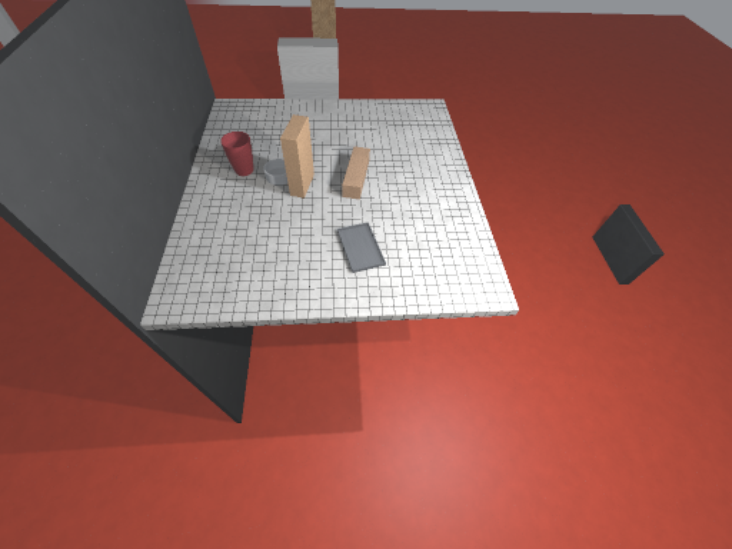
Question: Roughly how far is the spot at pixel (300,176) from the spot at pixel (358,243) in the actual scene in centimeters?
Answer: 25

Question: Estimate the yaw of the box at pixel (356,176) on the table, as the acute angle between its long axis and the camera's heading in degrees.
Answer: 6

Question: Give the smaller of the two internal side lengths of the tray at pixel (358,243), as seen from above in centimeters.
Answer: 8

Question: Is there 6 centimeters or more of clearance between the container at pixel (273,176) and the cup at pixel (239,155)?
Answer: nope

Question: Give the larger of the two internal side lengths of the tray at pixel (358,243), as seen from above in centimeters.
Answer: 14

